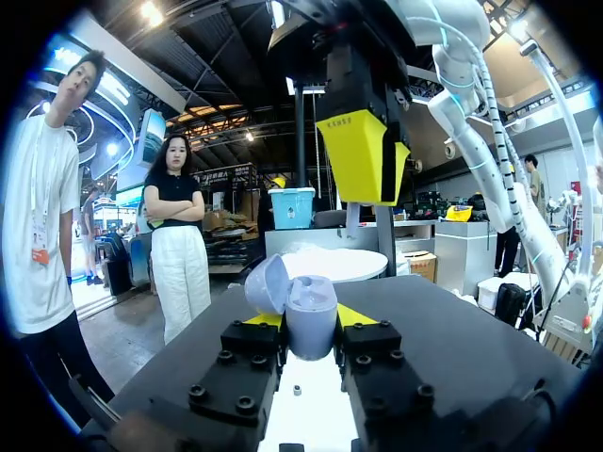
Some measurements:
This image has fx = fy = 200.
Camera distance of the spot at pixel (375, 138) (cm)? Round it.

Maybe 7 centimeters.

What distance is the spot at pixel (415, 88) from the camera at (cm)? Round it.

I'd say 260 centimeters.

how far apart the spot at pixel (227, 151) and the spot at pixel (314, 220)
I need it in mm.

It's about 6193 millimeters.

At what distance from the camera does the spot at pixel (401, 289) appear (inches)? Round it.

It's roughly 21 inches from the lens.

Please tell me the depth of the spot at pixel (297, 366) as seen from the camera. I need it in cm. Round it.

Close to 24 centimeters.

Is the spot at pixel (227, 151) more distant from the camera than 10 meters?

no

